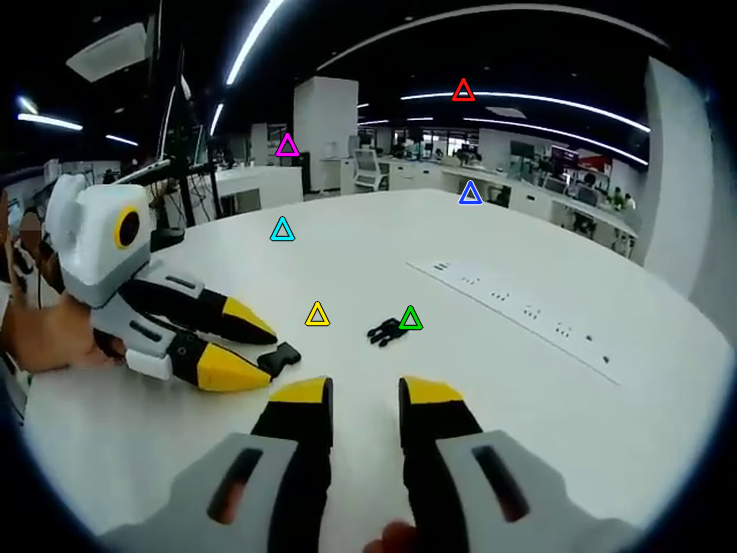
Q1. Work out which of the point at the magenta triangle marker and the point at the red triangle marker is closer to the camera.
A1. The point at the red triangle marker.

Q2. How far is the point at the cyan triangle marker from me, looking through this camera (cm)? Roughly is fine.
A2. ~43 centimeters.

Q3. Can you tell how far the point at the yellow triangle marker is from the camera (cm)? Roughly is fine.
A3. ~22 centimeters.

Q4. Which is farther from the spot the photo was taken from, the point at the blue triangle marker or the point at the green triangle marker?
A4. The point at the blue triangle marker.

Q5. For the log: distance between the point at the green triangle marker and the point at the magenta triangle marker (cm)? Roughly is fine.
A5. ~573 centimeters.

